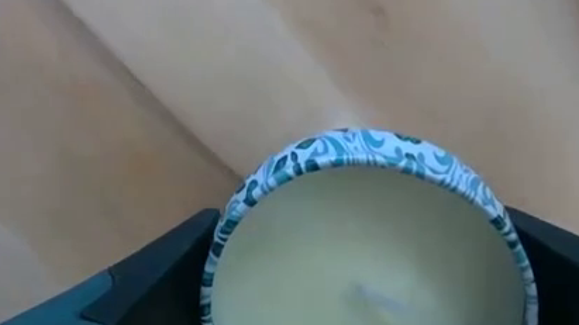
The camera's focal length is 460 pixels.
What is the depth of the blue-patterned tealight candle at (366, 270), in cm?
8.0
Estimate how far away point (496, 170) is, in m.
0.115
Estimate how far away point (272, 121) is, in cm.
11.4
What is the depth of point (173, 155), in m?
0.115
